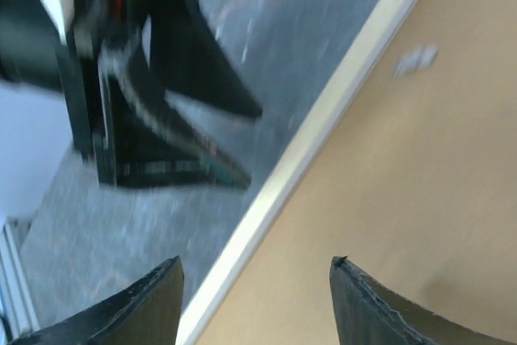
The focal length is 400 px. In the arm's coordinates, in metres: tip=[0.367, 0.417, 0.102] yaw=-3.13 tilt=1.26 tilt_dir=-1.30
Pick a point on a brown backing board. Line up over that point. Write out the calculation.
Brown backing board: at (474, 188)
Going straight down, the gripper lands at: (350, 286)
Gap right in the picture ≈ 0.065 m
Gap up in the picture ≈ 0.038 m
Picture right, in the arm's axes = (cos(yaw), sin(yaw)) = (cos(-3.13), sin(-3.13)) = (-1.000, -0.012)
Picture up, in the arm's axes = (-sin(yaw), cos(yaw)) = (0.012, -1.000)
Move = gap right × picture right + gap up × picture up = 0.065 × (-1.000, -0.012) + 0.038 × (0.012, -1.000) = (-0.065, -0.039) m
New position = tip + move = (0.367, 0.417) + (-0.065, -0.039) = (0.302, 0.378) m
Distance to move = √((-0.065)² + (-0.039)²) = 0.076 m
Lined up before the move (within 0.02 m)? 0.076 ≥ 0.02, so no
